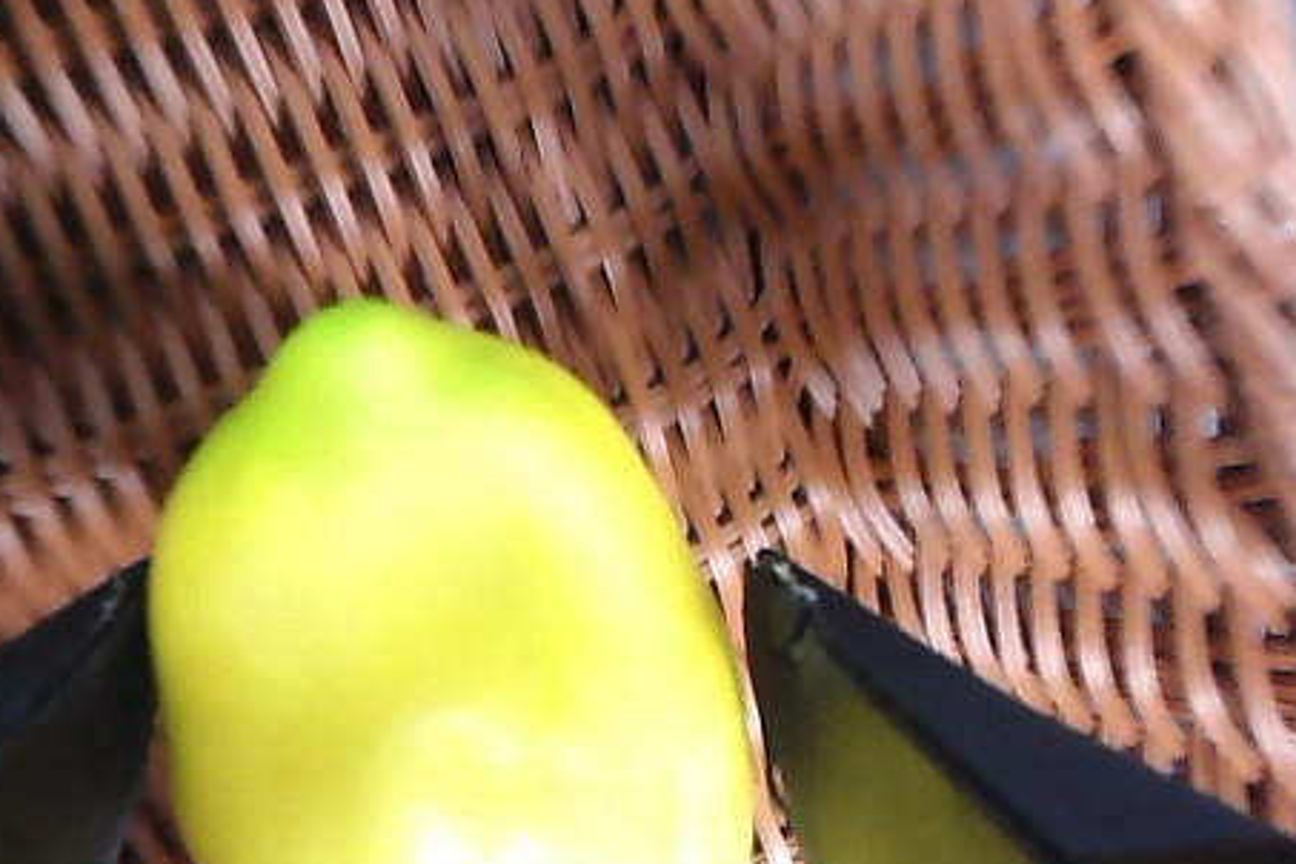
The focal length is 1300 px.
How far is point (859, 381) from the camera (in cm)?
16.2
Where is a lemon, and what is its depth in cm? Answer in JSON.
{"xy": [439, 682], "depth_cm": 10.7}
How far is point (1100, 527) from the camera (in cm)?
14.4
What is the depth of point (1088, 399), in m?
0.138
